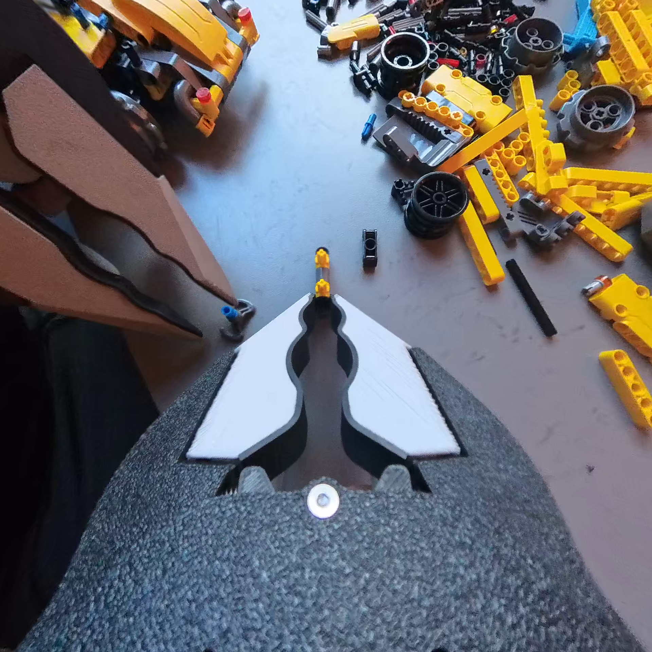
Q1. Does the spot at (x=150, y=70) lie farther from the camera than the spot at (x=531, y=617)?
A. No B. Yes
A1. B

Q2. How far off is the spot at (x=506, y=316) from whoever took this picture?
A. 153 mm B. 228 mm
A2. A

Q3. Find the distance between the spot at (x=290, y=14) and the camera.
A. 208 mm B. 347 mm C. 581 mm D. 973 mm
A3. A

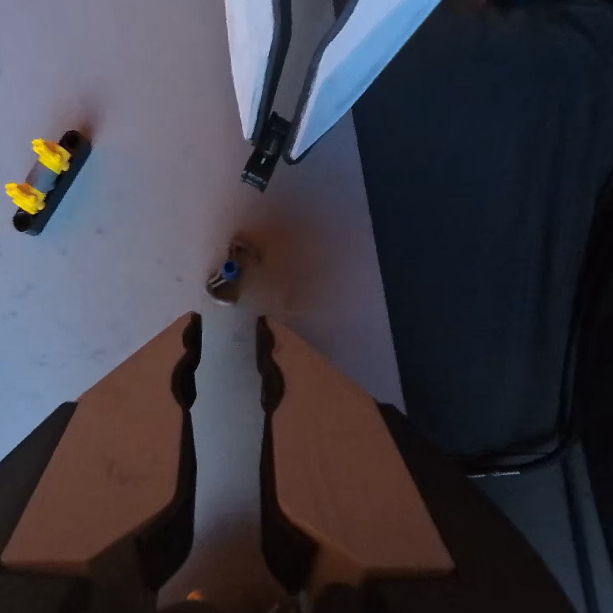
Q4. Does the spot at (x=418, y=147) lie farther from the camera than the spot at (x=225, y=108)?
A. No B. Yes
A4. B

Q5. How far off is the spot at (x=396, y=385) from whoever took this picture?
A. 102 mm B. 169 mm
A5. B

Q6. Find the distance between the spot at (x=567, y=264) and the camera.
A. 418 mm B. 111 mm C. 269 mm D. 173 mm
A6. C

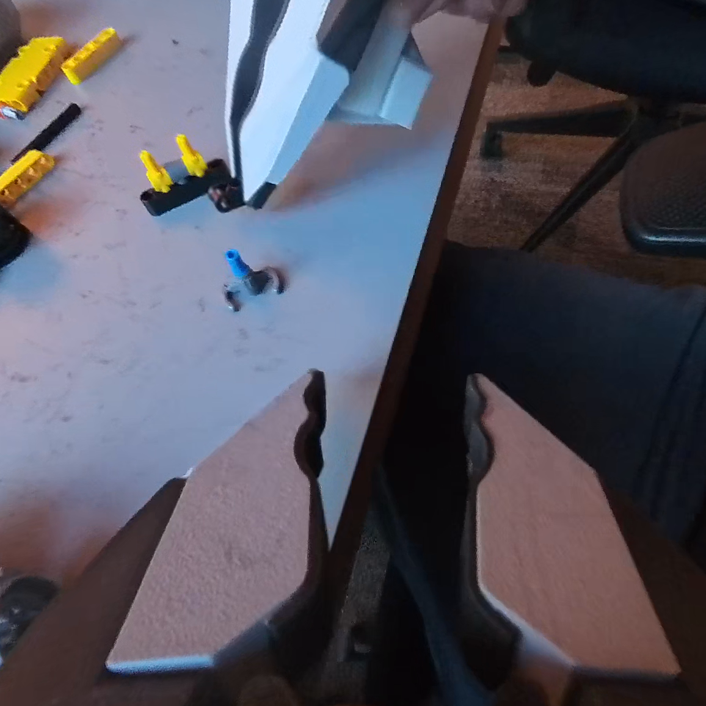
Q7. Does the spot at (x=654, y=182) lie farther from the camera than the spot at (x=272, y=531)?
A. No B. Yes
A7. B

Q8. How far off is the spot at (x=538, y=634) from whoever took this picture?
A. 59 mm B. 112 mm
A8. A

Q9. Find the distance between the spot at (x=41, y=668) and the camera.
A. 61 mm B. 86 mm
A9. A

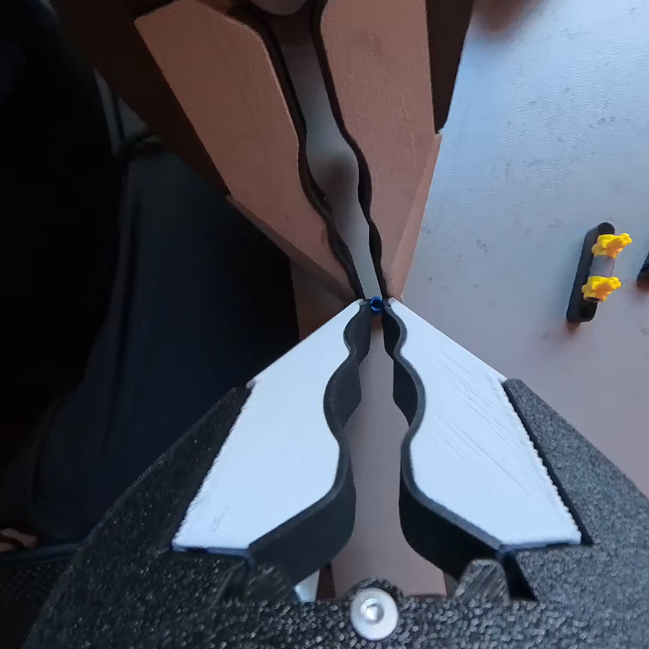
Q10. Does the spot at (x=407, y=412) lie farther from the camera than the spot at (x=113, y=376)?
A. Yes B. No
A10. B

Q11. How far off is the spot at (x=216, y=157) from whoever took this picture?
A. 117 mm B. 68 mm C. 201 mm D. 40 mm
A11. A

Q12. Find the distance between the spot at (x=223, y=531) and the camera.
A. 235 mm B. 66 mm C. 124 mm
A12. B

